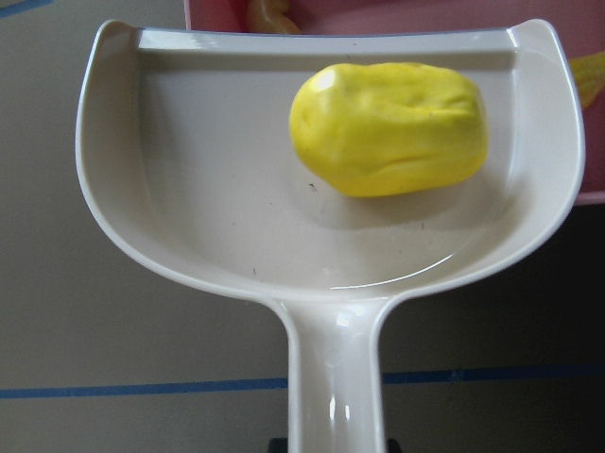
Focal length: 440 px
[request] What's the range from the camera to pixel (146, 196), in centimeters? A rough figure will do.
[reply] Approximately 22 cm.
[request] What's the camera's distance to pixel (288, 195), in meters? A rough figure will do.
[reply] Approximately 0.22 m.
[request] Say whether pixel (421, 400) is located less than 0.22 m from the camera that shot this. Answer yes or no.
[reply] No.
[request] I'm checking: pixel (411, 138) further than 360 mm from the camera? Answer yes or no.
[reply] No.
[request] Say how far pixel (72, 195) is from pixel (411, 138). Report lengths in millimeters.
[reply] Approximately 375 mm.
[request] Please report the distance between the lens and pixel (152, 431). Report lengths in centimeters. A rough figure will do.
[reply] Approximately 42 cm.
